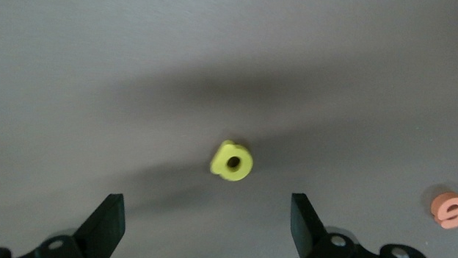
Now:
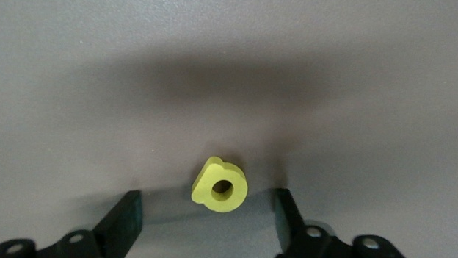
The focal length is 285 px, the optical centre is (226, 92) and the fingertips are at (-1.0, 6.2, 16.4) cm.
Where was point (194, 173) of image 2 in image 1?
[213, 151]
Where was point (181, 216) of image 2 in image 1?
[202, 184]
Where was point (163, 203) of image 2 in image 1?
[189, 174]
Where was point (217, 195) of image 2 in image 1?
[230, 168]
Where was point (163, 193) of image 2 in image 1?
[189, 167]
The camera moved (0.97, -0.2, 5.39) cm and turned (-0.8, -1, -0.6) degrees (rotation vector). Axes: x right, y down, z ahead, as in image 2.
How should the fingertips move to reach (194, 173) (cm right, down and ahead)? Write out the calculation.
Same point in image 1: (213, 151)
Lens distortion: small
With the camera's turn undone = (213, 151) rotated by (0.8, 1, 0.6) degrees = (217, 147)
Shift in y = 147 - 173 = -26 px
Pixels from centre = 147 - 92 = 55 px
Depth = (focal length * move down - pixels from centre * move ahead) / shift = (285 * (-0.2) - 55 * 5.39) / (-26) = (-57 - 296.45) / (-26) = -353.45 / (-26) = 13.6 cm
Right of the camera = (x - centre x) * depth / focal length = (194 - 226) * 13.6 / 285 = -1.5 cm
Down from the camera = (y - centre y) * depth / focal length = (173 - 92) * 13.6 / 285 = 3.9 cm
Offset = (right, down, depth) - fingertips = (-1.5, 3.9, 13.6) - (-1.0, 6.2, 16.4) = (-0.5, -2.3, -2.8) cm
Between the fingers? no
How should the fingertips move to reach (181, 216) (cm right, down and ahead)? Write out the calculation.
Same point in image 1: (202, 184)
Lens distortion: small
With the camera's turn undone = (202, 184) rotated by (0.8, 1, 0.6) degrees = (206, 179)
Shift in y = 179 - 216 = -37 px
Pixels from centre = 179 - 92 = 87 px
Depth = (focal length * move down - pixels from centre * move ahead) / shift = (285 * (-0.2) - 87 * 5.39) / (-37) = (-57 - 468.93) / (-37) = -525.93 / (-37) = 14.2 cm
Right of the camera = (x - centre x) * depth / focal length = (181 - 226) * 14.2 / 285 = -2.2 cm
Down from the camera = (y - centre y) * depth / focal length = (216 - 92) * 14.2 / 285 = 6.2 cm
Offset = (right, down, depth) - fingertips = (-2.2, 6.2, 14.2) - (-1.0, 6.2, 16.4) = (-1.2, 0.0, -2.2) cm
Between the fingers? yes
